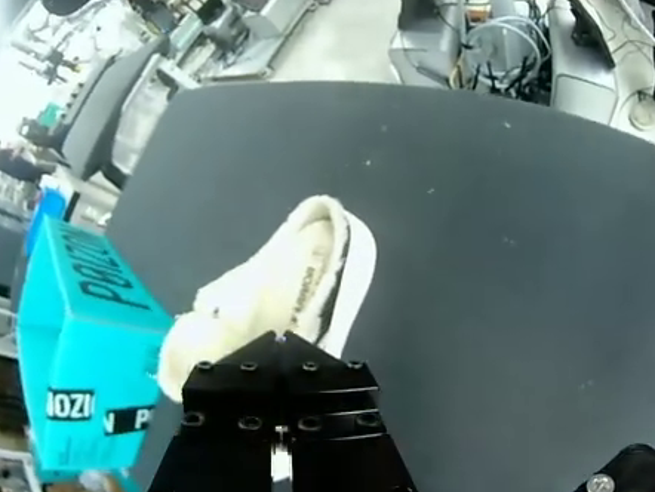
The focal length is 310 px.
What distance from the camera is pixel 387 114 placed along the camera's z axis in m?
0.311

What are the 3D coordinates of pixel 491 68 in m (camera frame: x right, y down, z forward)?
(0.552, -0.542, 0.790)

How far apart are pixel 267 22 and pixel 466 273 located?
191.9cm

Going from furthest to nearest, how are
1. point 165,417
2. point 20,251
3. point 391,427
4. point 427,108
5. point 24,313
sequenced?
point 20,251 > point 24,313 > point 165,417 > point 427,108 > point 391,427

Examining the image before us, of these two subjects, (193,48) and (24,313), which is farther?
(193,48)

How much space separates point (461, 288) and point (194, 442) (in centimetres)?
22.0

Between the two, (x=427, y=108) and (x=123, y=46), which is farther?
(x=123, y=46)

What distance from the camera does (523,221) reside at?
21.9 centimetres

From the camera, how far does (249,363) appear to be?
86 millimetres

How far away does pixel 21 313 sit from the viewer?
1.399 feet

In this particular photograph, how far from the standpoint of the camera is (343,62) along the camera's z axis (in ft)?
4.633

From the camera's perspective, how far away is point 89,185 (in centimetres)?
105.7

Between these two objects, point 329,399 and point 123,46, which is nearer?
point 329,399

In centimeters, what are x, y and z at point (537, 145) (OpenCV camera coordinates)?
(19.3, -8.3, 22.6)

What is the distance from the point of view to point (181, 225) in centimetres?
42.6

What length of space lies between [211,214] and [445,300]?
31.1 centimetres

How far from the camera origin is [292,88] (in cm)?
39.8

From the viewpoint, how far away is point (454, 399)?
0.681 ft

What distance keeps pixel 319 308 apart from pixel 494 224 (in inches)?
6.16

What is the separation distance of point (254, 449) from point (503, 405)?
211 mm

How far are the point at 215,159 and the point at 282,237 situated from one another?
24.2 cm

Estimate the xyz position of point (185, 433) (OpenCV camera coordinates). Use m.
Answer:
(-0.032, 0.047, 0.061)

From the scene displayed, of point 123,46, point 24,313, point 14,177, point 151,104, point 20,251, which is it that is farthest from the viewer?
point 123,46
